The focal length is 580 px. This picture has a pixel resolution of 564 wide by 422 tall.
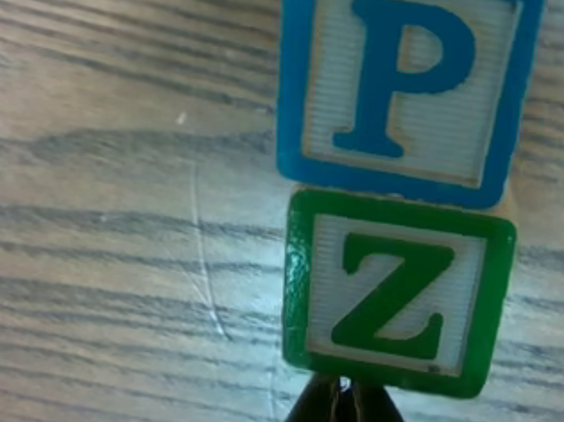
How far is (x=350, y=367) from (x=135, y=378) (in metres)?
0.071

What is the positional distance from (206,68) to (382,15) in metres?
0.043

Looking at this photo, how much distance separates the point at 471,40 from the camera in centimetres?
7.0

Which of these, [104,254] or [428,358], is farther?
[104,254]

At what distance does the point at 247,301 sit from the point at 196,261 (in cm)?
1.4

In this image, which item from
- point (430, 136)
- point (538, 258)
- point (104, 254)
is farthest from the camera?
point (104, 254)

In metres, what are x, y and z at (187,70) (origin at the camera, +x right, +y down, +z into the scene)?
(-0.017, -0.026, 0.107)

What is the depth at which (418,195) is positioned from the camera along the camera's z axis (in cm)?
7.8

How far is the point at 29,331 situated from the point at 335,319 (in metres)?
0.089

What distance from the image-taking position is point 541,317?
10.8 cm

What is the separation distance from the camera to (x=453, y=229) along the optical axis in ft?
0.256

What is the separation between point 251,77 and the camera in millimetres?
104

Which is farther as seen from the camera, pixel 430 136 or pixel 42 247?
pixel 42 247

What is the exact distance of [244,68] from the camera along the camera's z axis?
0.104 m

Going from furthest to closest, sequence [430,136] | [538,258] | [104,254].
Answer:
[104,254]
[538,258]
[430,136]

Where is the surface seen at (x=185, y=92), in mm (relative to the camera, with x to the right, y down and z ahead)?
(-17, -22, 109)

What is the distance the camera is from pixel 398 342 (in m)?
0.085

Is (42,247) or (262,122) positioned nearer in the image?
(262,122)

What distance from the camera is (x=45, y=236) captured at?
13.1 cm

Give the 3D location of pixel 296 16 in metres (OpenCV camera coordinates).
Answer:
(0.002, -0.025, 0.074)

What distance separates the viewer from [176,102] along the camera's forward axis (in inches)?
4.33

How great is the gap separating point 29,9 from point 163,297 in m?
0.063

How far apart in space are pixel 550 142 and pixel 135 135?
0.251ft
